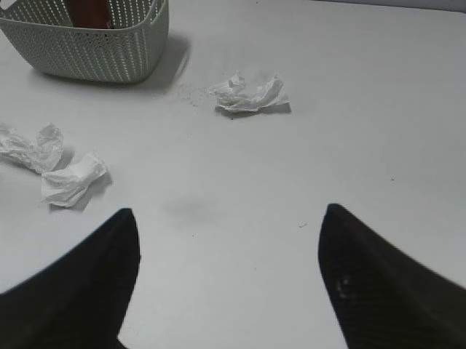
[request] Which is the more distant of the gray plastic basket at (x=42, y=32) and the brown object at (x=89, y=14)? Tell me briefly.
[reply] The brown object, I'd say.
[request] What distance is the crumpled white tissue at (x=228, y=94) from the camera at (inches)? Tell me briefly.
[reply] Maybe 17.4 in.
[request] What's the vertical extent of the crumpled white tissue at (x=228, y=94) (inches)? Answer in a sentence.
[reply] I'd say 1.5 in.
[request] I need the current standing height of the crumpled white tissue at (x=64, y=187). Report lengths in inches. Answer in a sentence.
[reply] It's 1.1 in tall.
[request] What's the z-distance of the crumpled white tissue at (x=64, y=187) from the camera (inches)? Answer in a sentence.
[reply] It's 14.8 in away.
